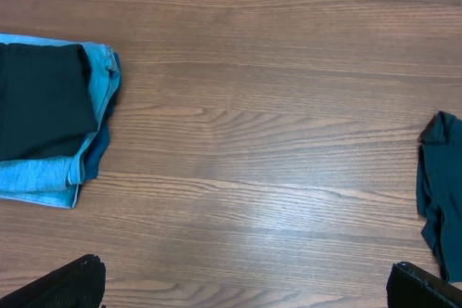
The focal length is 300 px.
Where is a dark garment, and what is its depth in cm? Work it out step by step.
Location: (23, 117)
Edge pixels: (24, 44), (24, 159)
Apparent size = 159 - 44 = 115 px
Actual size ≈ 15.6 cm
Depth = focal length × actual size / apparent size = 300 × 15.6 / 115 = 40.7 cm
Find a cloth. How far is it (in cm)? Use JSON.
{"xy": [11, 179], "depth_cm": 42.3}
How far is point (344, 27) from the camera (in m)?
0.561
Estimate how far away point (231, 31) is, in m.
0.556
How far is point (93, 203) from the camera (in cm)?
48.0
